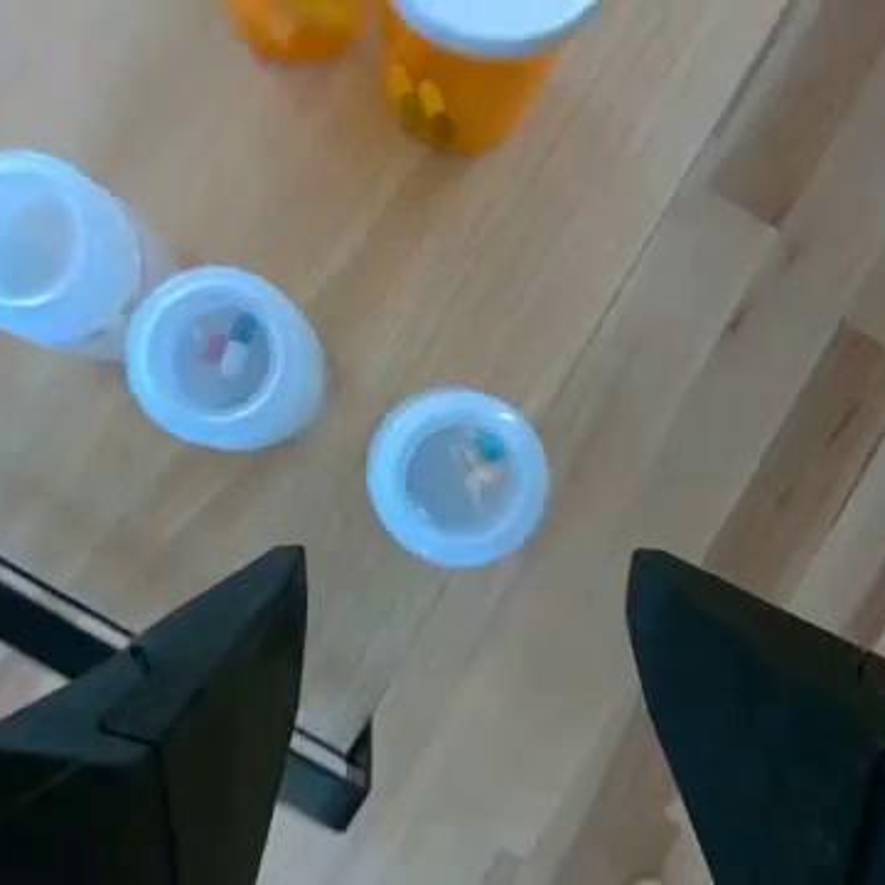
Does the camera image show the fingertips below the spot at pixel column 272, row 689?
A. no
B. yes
A.
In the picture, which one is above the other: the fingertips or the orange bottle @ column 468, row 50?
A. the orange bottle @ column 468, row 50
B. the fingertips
A.
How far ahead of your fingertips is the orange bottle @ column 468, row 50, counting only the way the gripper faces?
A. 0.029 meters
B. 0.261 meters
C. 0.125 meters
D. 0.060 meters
D.
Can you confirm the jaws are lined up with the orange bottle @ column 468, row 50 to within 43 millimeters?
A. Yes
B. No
B.
